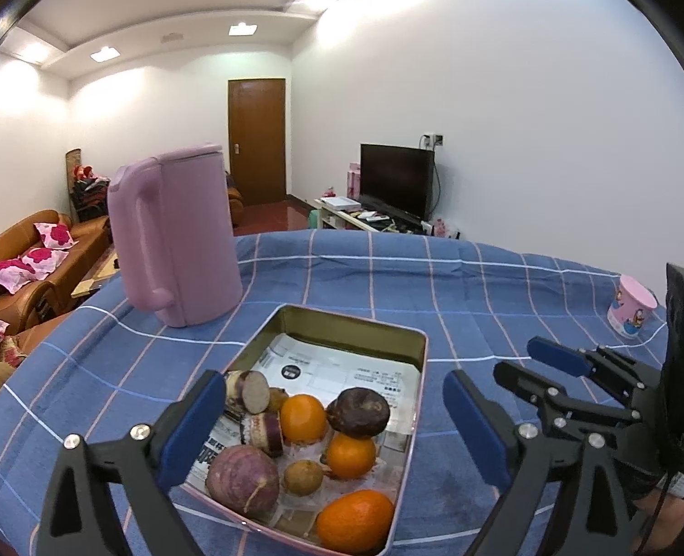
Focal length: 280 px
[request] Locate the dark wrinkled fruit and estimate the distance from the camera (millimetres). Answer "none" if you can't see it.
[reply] (359, 413), 165mm
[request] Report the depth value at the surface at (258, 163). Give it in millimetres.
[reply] Around 3945mm
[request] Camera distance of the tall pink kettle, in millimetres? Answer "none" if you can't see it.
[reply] Around 269mm
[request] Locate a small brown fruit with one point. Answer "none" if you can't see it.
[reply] (303, 476)
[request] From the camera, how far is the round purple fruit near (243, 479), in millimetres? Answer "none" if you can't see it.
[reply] Around 118mm
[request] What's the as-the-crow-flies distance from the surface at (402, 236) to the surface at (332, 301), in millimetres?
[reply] Around 158mm
